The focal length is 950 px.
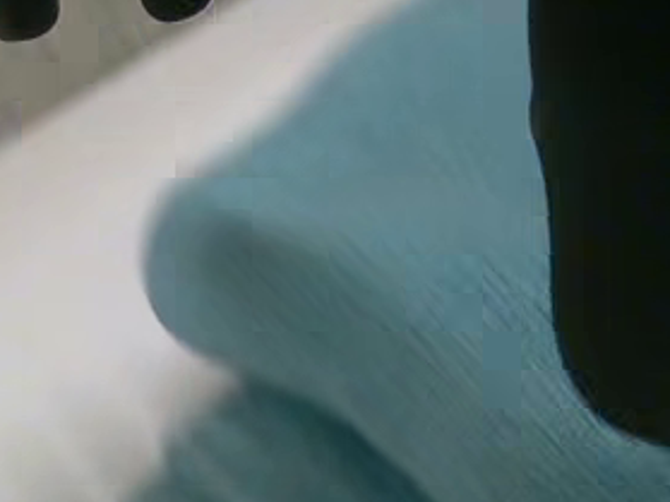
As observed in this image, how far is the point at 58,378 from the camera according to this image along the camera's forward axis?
0.41 m

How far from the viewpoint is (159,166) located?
1.806 feet

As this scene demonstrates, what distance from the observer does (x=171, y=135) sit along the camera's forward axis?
57.7cm

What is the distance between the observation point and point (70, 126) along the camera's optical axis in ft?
2.06

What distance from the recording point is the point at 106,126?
24.10 inches

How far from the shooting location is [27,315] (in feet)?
1.51

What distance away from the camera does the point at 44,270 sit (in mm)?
493

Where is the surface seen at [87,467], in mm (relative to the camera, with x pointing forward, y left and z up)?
(365, 99, -87)

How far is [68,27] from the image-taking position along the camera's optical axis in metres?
0.65

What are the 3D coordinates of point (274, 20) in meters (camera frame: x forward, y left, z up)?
(0.669, 0.044, 0.160)

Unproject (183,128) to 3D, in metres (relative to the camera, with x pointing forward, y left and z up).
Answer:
(0.581, 0.094, 0.076)

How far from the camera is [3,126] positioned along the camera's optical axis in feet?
2.08
